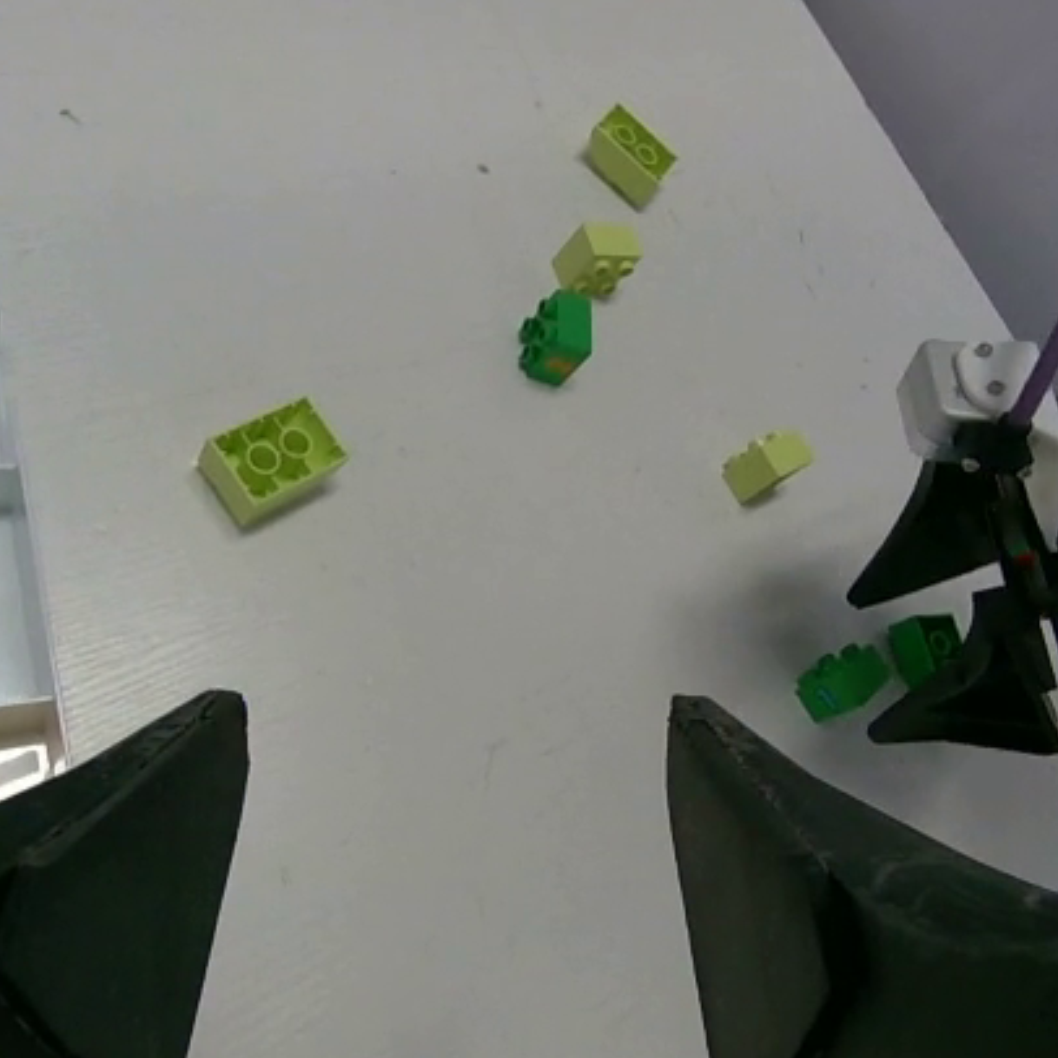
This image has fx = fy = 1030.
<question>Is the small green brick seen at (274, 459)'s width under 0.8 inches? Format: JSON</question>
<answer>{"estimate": false}</answer>
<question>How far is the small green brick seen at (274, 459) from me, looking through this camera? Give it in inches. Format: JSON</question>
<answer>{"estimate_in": 15.7}</answer>
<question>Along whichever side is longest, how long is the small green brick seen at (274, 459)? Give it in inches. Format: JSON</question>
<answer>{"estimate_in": 2.0}</answer>
